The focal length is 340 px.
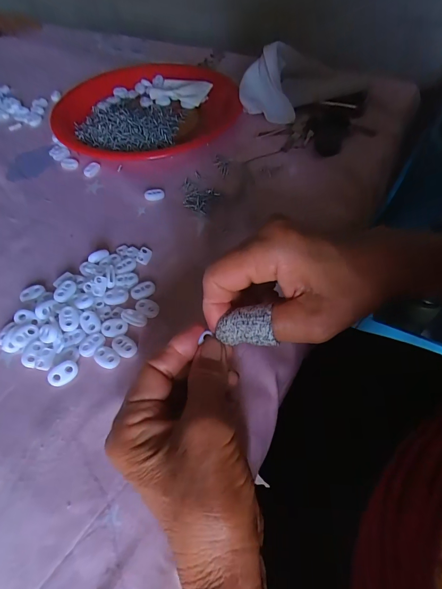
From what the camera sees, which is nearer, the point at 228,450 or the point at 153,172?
the point at 228,450

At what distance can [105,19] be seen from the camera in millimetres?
912

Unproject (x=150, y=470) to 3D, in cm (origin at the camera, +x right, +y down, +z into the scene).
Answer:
(-3.5, 8.6, 16.8)

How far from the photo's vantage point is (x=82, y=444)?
0.784 feet

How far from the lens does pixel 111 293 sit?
1.021ft

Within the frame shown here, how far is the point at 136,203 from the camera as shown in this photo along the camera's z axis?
39.0 cm

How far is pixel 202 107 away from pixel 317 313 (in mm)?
421

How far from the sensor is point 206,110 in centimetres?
49.1

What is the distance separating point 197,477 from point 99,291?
0.201 m

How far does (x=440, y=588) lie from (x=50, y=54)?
2.862ft

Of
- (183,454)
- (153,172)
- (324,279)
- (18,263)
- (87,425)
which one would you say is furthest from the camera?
(153,172)

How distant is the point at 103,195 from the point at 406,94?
462mm

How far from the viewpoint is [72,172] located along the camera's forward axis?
423mm

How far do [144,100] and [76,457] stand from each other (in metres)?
0.482

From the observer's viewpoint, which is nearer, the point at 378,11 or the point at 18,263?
the point at 18,263

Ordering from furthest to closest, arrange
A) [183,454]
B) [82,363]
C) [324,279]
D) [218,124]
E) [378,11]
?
[378,11]
[218,124]
[82,363]
[324,279]
[183,454]

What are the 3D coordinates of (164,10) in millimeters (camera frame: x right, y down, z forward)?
(-127, -643, 777)

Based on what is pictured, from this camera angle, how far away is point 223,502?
154 millimetres

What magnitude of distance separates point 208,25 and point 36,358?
2.751 feet

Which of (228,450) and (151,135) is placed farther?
(151,135)

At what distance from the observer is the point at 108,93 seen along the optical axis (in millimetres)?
525

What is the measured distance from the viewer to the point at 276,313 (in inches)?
7.91

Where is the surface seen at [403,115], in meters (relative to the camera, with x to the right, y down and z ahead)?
(0.257, -0.252, 0.484)
